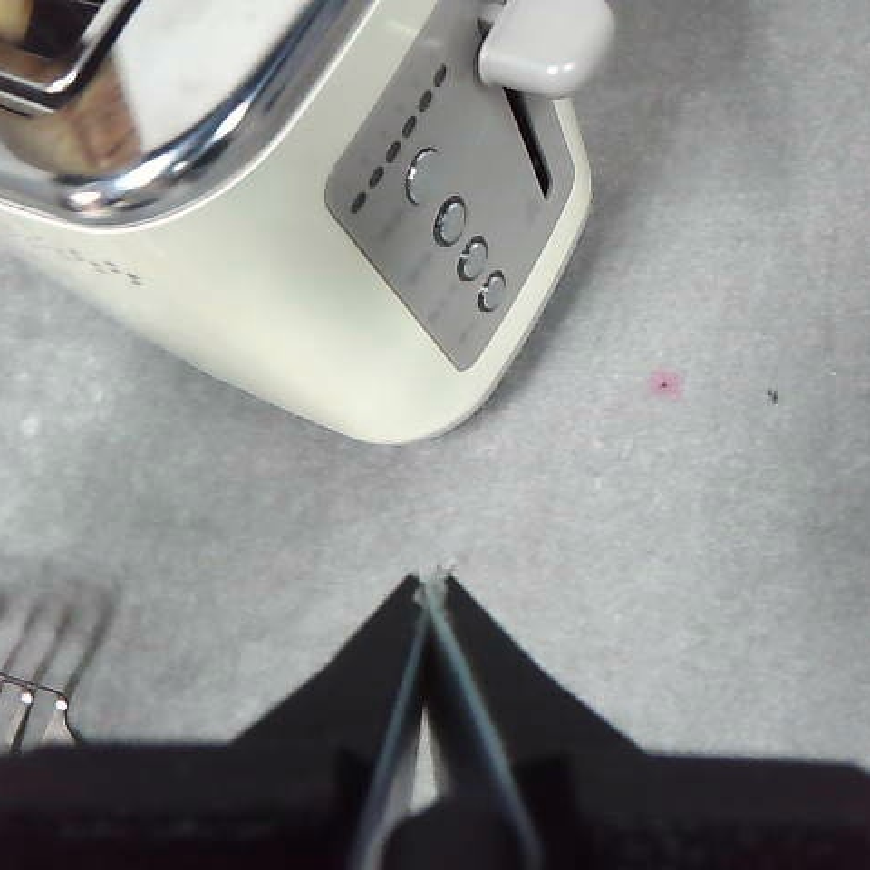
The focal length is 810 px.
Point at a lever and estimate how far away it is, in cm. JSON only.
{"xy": [542, 40], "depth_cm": 19.8}
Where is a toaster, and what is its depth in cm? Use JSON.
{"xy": [214, 272], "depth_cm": 19.3}
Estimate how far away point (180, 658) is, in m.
0.34
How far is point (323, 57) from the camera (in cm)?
17.3
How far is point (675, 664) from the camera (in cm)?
27.3
